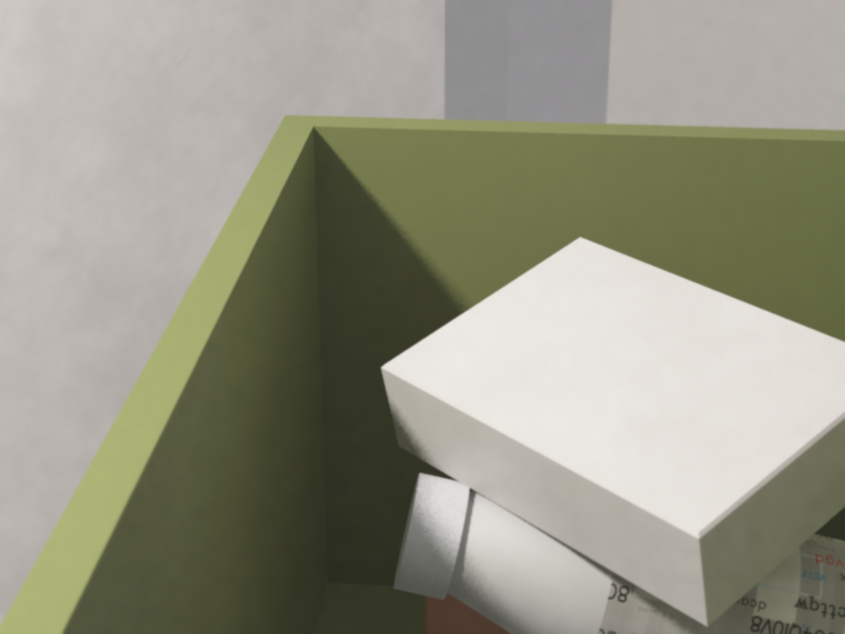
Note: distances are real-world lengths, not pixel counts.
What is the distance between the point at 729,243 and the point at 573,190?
0.05 m

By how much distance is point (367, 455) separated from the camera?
0.53m

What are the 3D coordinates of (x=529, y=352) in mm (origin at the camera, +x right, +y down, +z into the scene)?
(27, 9, 396)

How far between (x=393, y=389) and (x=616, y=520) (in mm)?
77

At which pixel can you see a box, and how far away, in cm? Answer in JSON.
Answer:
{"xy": [635, 421], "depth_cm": 36.6}

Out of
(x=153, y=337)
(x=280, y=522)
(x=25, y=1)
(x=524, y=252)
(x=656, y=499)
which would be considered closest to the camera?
(x=656, y=499)

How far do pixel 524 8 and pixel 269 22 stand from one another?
77.8 cm

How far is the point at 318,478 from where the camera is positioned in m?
0.52

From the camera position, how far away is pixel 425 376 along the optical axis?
0.40 meters

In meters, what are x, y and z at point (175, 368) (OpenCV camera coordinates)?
(-0.052, 0.011, 0.333)

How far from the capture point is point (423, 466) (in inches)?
20.79

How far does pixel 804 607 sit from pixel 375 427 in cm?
18.2

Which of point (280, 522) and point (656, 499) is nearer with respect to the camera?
point (656, 499)

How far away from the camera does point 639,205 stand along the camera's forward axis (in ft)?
1.58

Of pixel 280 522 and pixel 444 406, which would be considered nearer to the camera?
pixel 444 406

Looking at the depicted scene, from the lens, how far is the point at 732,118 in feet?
9.82

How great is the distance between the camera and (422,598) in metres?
0.54

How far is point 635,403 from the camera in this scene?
0.37 metres
